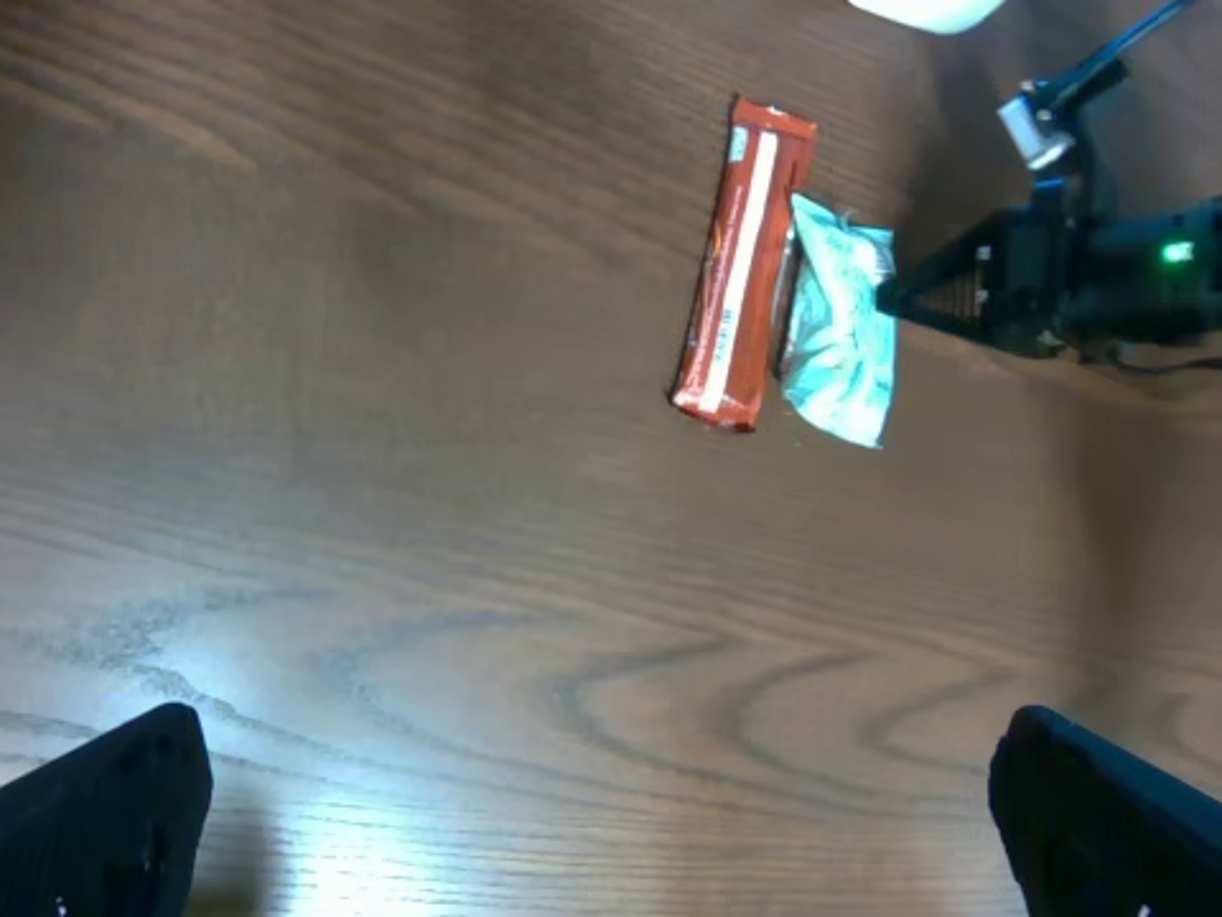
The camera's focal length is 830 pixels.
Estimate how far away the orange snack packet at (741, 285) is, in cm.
45.9
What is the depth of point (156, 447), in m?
0.363
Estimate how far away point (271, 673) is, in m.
0.379
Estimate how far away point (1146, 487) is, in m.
0.549
